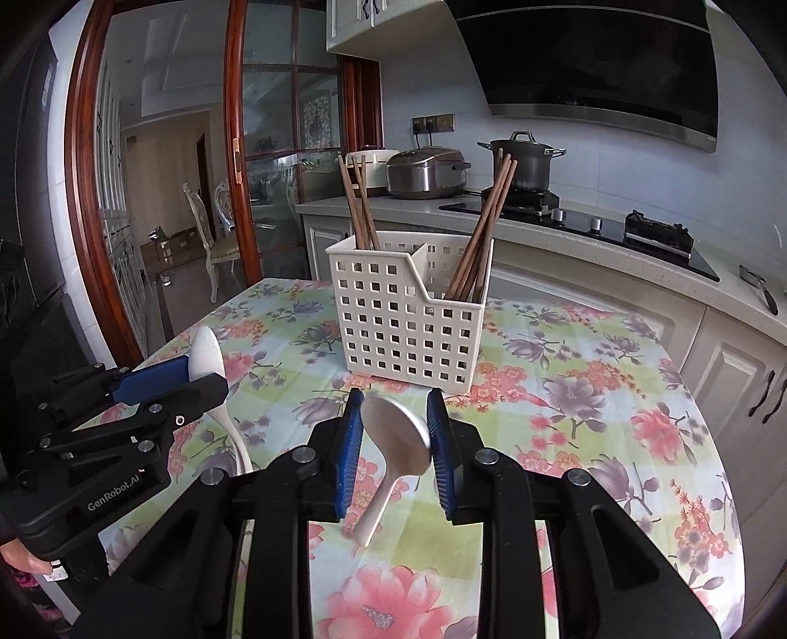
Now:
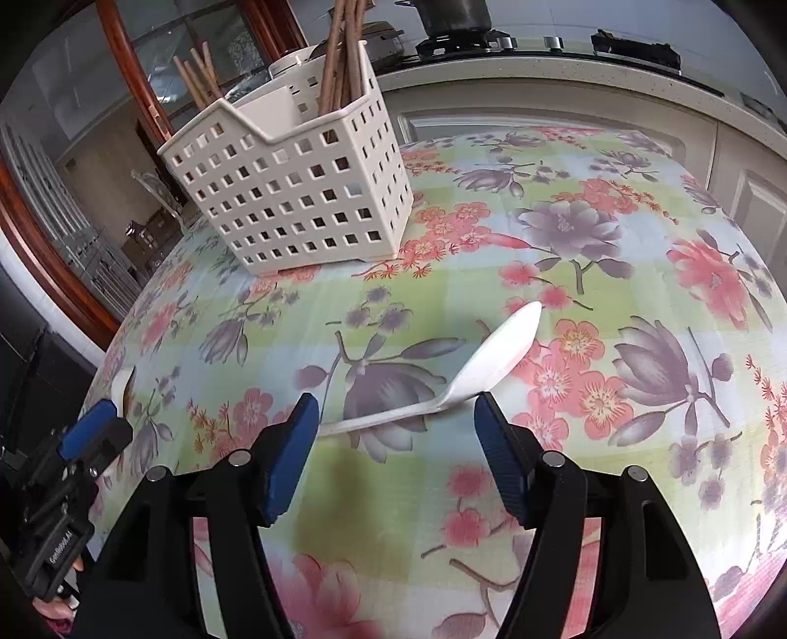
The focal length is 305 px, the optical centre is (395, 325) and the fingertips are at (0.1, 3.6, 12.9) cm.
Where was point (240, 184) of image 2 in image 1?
[385, 311]
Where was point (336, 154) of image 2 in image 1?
[464, 326]
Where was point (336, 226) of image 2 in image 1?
[438, 365]
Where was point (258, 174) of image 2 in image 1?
[404, 313]
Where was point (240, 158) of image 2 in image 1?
[397, 296]
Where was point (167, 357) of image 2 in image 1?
[250, 404]
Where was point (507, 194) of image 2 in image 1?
[538, 365]
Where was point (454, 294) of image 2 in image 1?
[502, 428]
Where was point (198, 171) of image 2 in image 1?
[355, 285]
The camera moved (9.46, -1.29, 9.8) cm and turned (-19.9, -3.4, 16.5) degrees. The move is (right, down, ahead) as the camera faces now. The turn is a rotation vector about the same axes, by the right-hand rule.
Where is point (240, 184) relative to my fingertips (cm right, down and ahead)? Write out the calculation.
In image 1: (385, 311)
Lens distortion: too large to triangulate
Depth by eye ≈ 16.9 cm
Right of the camera ≈ -10.4 cm
Down from the camera ≈ -9.5 cm
From the fingertips = (right, down, depth) - fingertips = (-10.4, -9.5, 16.9) - (0.1, 3.6, 12.9) = (-10.5, -13.1, 4.0) cm
Between the fingers? no
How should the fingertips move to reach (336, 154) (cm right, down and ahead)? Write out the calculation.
In image 1: (464, 326)
Lens distortion: too large to triangulate
Depth by eye ≈ 14.6 cm
Right of the camera ≈ -3.2 cm
Down from the camera ≈ -9.4 cm
From the fingertips = (right, down, depth) - fingertips = (-3.2, -9.4, 14.6) - (0.1, 3.6, 12.9) = (-3.3, -13.0, 1.7) cm
Between the fingers? no
